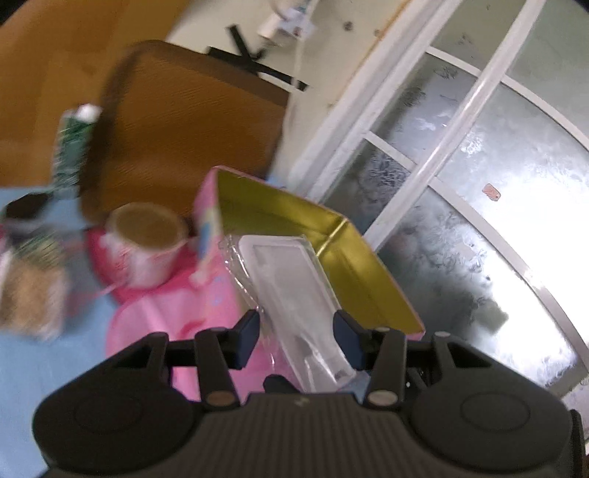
### What's the distance to point (503, 309) from the camera position, in cm? Round it.
38 cm.

### I need the actual distance from point (514, 144) to point (318, 192), not the on-screen one. In cm, please. Round it.
47 cm.

### Which one's nearer, point (318, 192) or point (198, 184)?
Point (198, 184).

### If you measured straight from point (339, 92) to point (522, 202) with a ruler, what would you get, in cm? Round it.
45 cm.

### the camera and point (514, 144) less than 69 cm apart? (Y/N)
Y.

### Which one is less deep in the scene, point (522, 202) or point (339, 92)?
Point (522, 202).

